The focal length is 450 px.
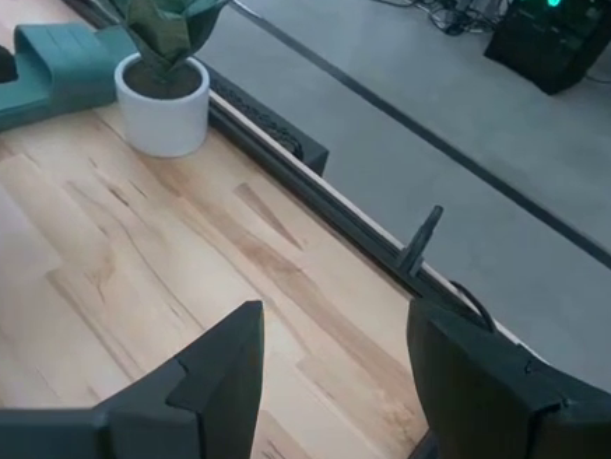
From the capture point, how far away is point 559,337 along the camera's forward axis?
1.48 m

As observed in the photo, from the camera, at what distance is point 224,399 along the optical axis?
6.7 cm

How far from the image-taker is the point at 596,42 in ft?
7.43

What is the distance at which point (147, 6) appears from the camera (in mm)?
348

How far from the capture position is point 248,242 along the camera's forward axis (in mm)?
452

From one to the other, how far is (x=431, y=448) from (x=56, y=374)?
295mm

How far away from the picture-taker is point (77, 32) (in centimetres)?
51.6

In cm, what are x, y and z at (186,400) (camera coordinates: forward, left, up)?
(6.0, 1.6, -2.3)

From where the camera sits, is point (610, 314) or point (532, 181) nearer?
point (610, 314)

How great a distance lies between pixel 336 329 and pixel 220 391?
0.35m

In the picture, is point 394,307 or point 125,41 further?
point 125,41

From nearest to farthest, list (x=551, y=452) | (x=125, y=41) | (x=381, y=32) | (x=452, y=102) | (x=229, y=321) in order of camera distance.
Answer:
(x=551, y=452) → (x=229, y=321) → (x=125, y=41) → (x=452, y=102) → (x=381, y=32)

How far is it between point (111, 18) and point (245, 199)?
35.3cm

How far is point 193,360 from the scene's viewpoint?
7.2 cm

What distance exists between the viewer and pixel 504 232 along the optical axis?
68.16 inches

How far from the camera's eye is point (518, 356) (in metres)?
0.08

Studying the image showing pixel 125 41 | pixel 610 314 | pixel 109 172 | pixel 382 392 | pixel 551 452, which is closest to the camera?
pixel 551 452

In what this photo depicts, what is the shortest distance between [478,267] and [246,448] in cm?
164.1

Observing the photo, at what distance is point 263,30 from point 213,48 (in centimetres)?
32.4

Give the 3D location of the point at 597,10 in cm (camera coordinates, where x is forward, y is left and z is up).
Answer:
(214.8, -136.1, 101.9)

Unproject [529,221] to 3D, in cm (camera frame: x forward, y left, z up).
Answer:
(179.5, -87.7, 2.9)

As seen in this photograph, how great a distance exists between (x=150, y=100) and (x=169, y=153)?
0.230ft

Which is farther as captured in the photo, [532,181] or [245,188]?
[532,181]
